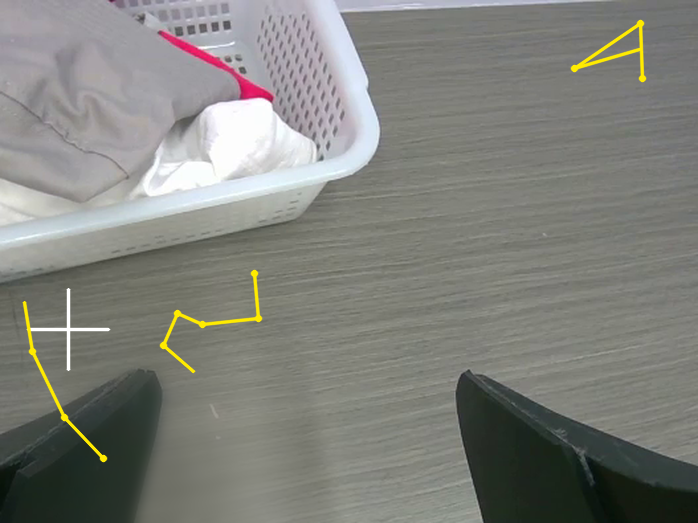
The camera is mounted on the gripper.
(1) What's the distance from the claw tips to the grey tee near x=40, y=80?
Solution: ~8.9 inches
